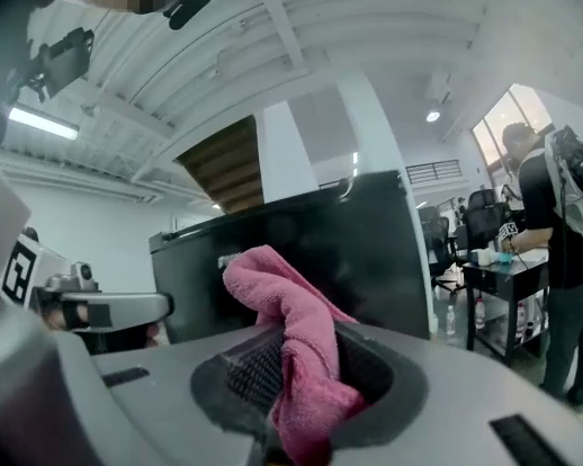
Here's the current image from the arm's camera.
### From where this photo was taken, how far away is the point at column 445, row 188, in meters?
4.937 meters

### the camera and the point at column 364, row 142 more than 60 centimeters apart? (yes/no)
Yes

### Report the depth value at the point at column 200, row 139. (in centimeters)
182.3 centimeters

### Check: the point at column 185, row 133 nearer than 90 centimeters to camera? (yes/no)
No

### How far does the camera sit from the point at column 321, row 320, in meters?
0.086 meters

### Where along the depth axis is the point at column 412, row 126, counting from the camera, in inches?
192.3 inches

